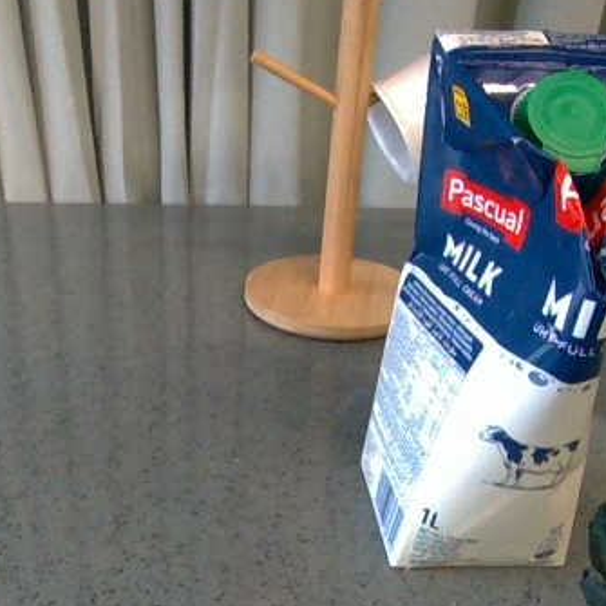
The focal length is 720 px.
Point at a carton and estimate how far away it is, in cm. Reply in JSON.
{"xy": [509, 299], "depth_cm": 24.0}
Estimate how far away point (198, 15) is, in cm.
63.0
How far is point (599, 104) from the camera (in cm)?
22.3
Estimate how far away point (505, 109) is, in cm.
22.8
